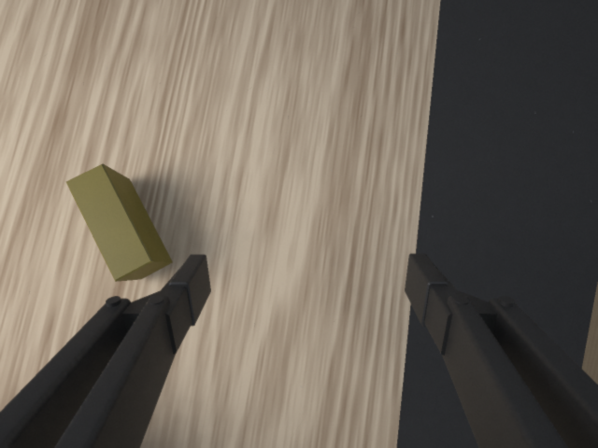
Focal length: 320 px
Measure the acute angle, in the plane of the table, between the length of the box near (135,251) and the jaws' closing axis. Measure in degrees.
61°
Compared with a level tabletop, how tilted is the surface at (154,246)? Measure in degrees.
90°
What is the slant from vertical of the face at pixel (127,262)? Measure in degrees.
90°
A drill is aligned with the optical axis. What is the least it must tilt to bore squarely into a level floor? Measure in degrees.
8°
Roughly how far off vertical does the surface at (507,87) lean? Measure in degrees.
90°
